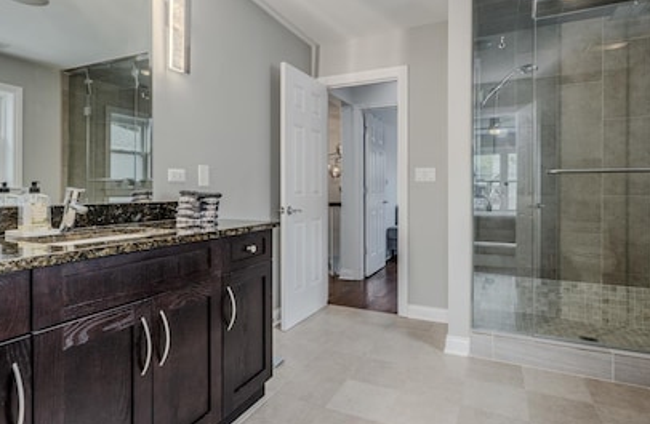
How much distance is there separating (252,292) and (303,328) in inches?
49.6

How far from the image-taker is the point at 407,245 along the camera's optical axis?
133 inches

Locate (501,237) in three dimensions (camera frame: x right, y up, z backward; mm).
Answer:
(1300, -174, -2931)

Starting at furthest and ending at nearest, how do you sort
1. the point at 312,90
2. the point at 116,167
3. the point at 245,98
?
the point at 312,90
the point at 245,98
the point at 116,167

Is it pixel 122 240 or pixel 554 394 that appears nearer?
pixel 122 240

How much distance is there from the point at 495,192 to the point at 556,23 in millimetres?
1348

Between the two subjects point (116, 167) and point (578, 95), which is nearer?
point (116, 167)

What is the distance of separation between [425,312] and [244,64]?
2.40m

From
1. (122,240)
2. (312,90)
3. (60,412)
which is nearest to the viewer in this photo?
(60,412)

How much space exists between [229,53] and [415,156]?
167 cm

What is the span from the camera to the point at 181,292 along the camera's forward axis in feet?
5.12

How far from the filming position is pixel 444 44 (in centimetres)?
314

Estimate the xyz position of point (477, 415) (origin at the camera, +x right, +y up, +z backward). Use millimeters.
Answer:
(736, -960, -1994)

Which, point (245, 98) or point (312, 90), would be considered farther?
point (312, 90)

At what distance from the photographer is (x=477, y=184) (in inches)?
107

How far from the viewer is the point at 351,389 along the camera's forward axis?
223 centimetres

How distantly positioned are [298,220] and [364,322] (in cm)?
96

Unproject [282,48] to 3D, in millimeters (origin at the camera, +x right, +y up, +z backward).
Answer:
(-344, 1357, -3204)

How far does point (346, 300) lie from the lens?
389 cm

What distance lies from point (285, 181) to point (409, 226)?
43.6 inches

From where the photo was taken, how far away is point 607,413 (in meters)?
1.99

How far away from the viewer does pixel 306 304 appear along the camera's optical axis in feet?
11.0

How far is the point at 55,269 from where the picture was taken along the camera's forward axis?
1.16 m
